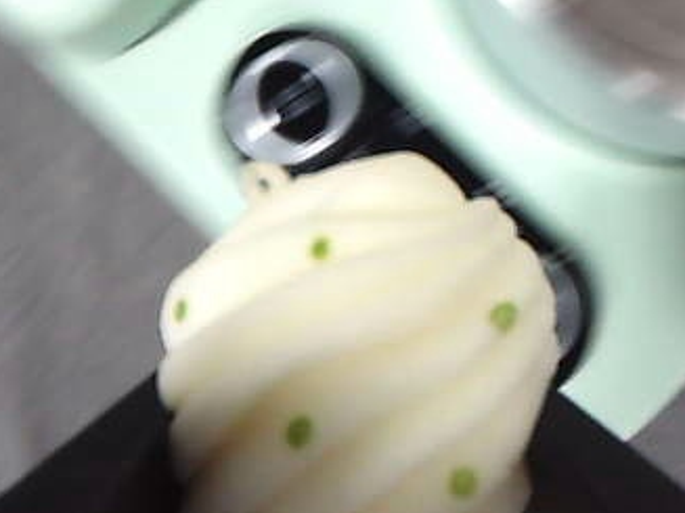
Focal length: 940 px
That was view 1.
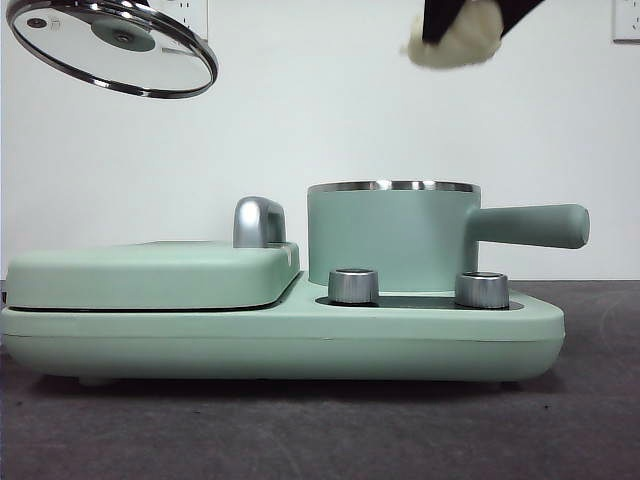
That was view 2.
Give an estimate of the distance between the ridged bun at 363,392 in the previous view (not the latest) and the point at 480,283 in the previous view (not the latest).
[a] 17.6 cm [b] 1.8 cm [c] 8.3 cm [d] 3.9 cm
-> [b]
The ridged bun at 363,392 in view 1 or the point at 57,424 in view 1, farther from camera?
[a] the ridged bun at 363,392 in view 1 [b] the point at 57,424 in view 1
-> [b]
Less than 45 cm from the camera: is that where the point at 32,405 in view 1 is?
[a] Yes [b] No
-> [a]
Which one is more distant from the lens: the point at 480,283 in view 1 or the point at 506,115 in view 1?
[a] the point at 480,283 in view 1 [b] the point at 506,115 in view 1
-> [b]
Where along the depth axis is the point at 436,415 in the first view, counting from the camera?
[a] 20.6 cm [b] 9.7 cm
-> [b]
